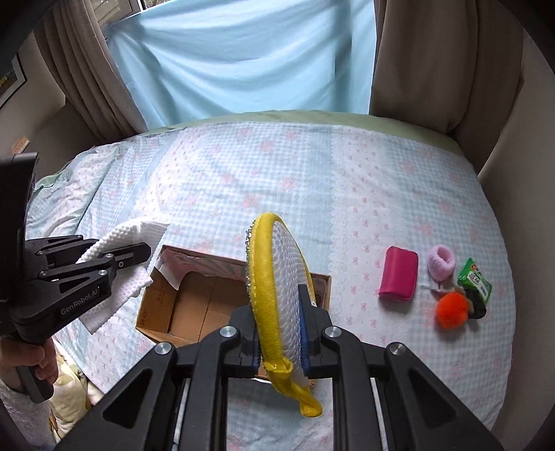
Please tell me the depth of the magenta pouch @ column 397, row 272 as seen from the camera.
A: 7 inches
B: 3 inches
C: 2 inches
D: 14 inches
D
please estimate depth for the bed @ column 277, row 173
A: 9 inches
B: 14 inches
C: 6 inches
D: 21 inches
D
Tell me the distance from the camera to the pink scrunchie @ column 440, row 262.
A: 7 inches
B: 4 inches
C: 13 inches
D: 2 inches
C
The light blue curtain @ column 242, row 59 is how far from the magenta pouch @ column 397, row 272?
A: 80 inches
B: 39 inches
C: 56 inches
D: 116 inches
B
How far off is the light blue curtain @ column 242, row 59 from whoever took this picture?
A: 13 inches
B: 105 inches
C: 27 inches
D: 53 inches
C
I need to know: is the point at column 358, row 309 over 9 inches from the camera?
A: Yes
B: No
A
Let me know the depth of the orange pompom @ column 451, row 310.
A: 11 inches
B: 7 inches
A
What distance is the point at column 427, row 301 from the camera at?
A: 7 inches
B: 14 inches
B
